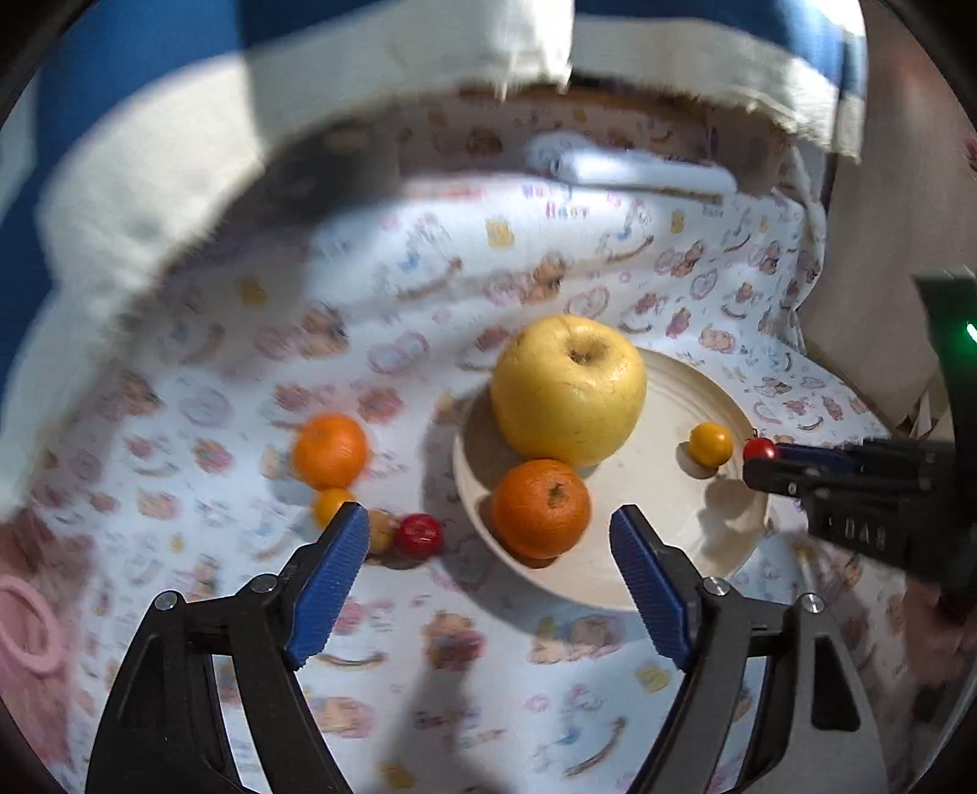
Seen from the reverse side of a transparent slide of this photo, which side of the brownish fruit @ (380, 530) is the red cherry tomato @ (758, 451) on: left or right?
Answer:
left
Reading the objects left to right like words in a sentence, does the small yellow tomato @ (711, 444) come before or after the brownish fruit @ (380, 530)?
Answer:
after
